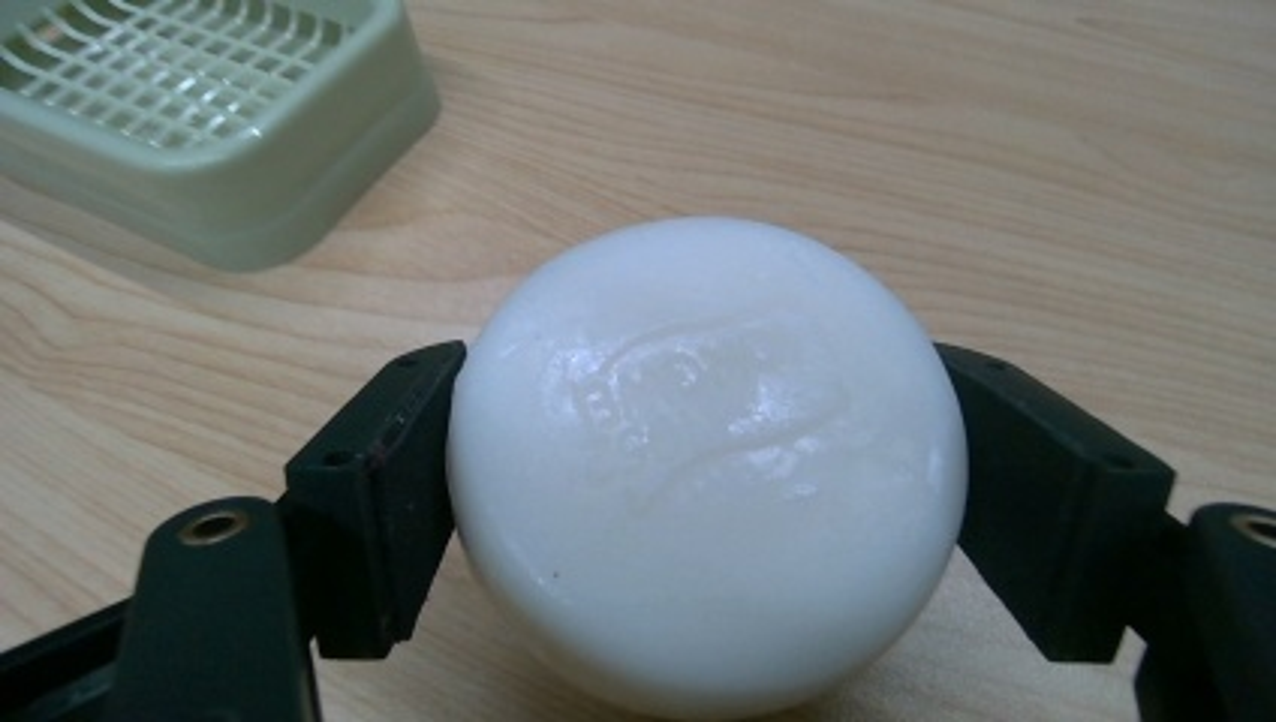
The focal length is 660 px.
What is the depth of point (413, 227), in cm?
17.3
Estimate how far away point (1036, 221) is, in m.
0.172
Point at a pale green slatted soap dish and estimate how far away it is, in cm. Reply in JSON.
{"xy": [209, 115], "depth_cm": 17.6}
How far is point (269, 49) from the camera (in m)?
0.190
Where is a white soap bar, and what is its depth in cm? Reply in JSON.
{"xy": [705, 440], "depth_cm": 7.0}
